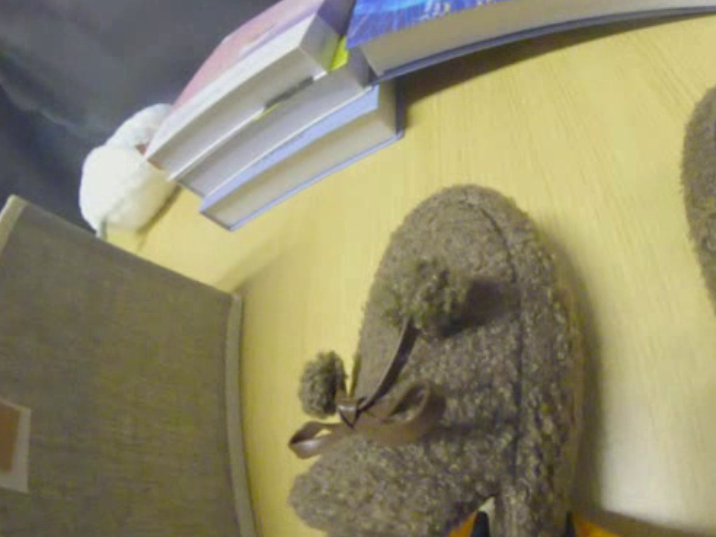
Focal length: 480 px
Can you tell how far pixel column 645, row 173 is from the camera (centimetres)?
18.4 cm
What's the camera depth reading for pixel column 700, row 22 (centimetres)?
21.7 cm
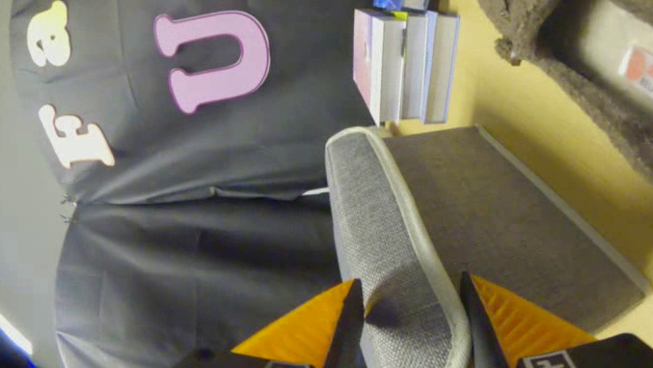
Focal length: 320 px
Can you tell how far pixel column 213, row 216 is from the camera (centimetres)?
98.1 cm
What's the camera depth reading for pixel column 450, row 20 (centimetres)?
31.2 cm
